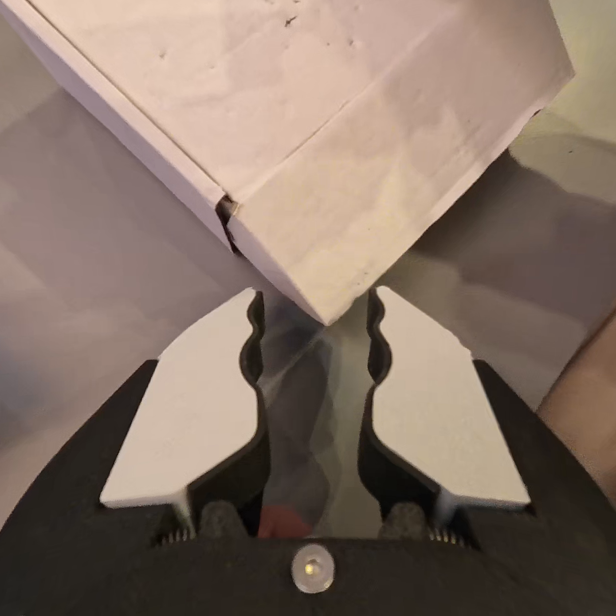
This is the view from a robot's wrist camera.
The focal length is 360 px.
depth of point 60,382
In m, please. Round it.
0.15 m
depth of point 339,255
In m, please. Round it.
0.12 m
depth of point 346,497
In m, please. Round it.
0.15 m
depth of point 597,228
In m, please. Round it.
0.18 m
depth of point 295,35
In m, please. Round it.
0.12 m
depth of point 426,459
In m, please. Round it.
0.07 m
